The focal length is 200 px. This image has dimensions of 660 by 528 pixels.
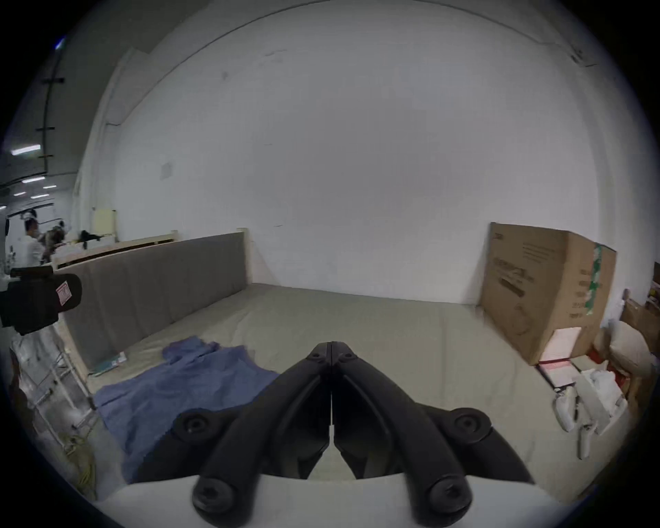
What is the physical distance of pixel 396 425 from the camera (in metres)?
0.046

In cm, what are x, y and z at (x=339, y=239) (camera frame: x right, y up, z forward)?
(5.2, 14.4, 109.8)

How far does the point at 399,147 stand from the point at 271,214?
85.3 cm

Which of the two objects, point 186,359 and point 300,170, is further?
point 300,170

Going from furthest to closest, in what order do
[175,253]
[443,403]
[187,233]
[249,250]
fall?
[187,233]
[249,250]
[175,253]
[443,403]

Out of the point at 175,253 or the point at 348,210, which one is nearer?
the point at 175,253

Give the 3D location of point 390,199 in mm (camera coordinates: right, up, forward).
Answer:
(323, 347, 977)

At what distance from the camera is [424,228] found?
0.963m

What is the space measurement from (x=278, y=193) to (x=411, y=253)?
86.1cm

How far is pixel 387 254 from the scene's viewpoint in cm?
104.7

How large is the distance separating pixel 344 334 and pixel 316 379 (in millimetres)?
685

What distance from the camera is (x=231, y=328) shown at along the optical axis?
0.712 meters

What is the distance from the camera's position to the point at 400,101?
2.671ft

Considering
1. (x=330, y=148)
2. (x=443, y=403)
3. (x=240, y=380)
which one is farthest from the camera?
(x=330, y=148)

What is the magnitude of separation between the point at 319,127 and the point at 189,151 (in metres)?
1.224

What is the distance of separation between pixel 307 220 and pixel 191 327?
0.831 meters

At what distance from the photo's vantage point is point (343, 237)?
1.089 m

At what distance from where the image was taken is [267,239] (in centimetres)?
121.9

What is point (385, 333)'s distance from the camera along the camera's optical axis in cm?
72.3

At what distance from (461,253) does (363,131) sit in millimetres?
877

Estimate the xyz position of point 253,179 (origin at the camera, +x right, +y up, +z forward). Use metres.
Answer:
(-0.501, 0.557, 1.149)

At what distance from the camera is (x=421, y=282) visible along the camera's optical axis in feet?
3.371

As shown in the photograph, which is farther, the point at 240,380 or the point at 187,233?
the point at 187,233
